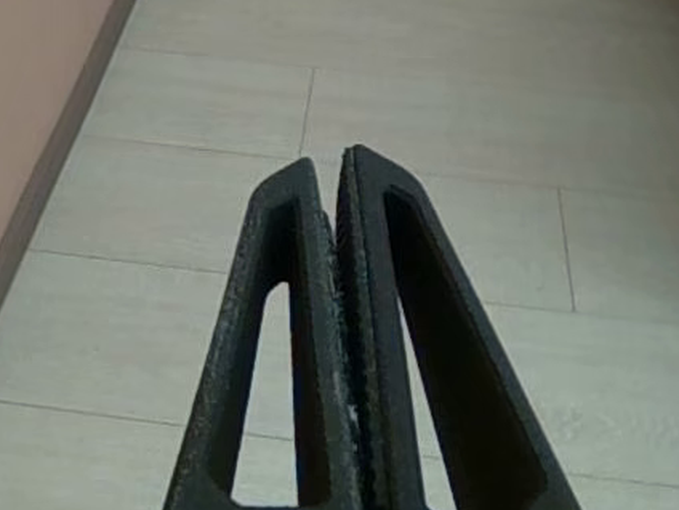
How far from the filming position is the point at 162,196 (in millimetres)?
1134

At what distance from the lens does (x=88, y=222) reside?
3.585ft

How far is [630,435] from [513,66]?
1.951 ft

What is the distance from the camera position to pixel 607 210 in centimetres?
118.0

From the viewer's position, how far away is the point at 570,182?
121.4 centimetres

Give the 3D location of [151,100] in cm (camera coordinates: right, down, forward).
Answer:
(-23.2, -18.8, 126.0)

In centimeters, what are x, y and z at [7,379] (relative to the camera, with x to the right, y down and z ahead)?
(-30.3, 11.3, 92.8)

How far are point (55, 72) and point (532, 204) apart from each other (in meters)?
0.541

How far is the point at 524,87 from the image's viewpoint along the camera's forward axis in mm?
1349

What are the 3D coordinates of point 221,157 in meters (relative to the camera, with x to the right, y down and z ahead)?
(-0.137, -0.111, 1.191)

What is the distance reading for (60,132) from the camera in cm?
113.6

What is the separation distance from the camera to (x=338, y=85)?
1.316 metres

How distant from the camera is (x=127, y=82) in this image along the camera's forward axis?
1285mm

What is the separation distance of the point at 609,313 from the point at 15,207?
598 mm

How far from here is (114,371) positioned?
94.7cm
